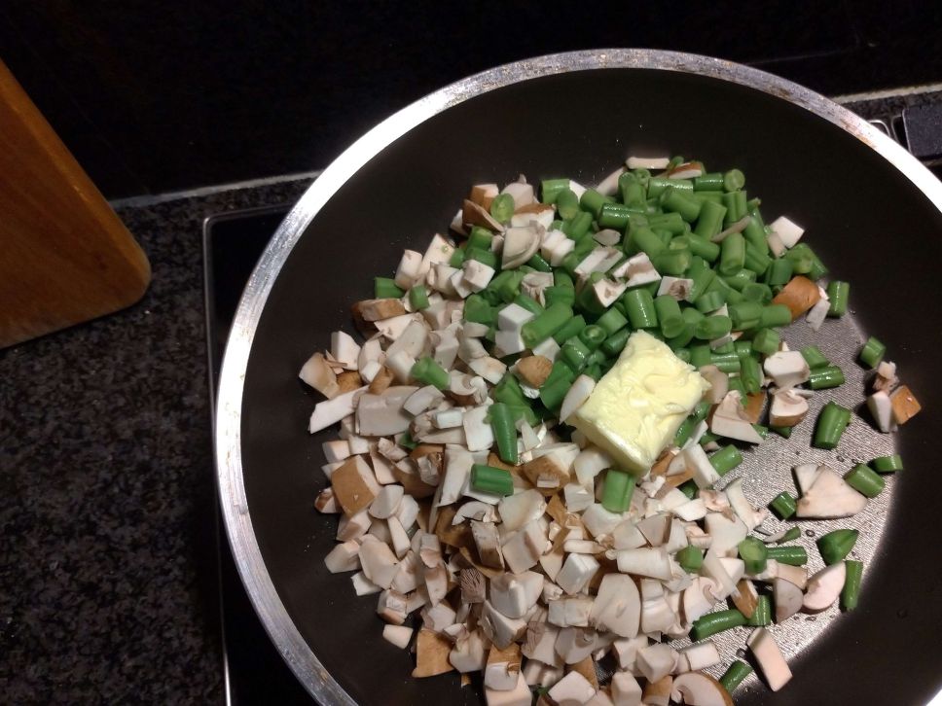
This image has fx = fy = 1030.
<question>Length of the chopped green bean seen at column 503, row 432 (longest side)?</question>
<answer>Around 0.023 metres</answer>
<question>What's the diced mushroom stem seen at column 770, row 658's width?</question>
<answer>Around 0.009 metres</answer>
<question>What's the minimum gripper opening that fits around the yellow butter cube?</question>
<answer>Around 0.032 metres</answer>
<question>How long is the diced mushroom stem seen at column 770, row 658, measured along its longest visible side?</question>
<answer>Around 0.024 metres</answer>
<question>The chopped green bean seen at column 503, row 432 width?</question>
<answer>Around 0.008 metres</answer>
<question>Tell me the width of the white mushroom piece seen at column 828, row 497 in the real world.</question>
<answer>Around 0.020 metres</answer>
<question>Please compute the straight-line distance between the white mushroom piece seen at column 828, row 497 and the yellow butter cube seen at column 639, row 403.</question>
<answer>Around 0.098 metres</answer>
